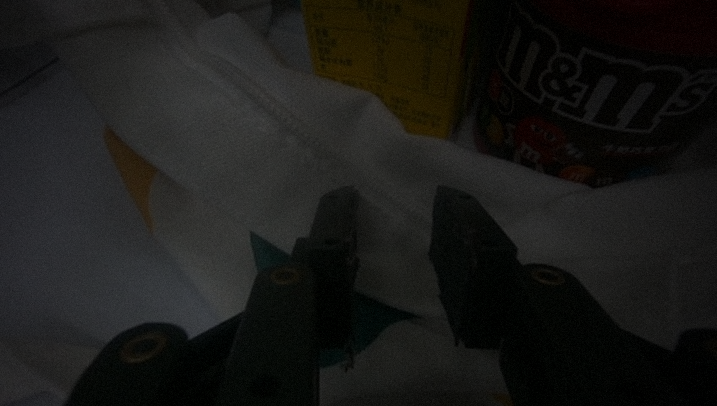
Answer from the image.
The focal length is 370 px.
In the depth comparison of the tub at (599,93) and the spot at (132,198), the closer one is the tub at (599,93).
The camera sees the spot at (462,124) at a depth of 14.6 cm.
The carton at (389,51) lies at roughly 10.4 cm from the camera.
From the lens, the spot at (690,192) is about 9.5 cm away.
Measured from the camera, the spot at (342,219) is 7.8 cm away.
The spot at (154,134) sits 9.7 cm from the camera.
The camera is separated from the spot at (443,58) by 10.1 cm.
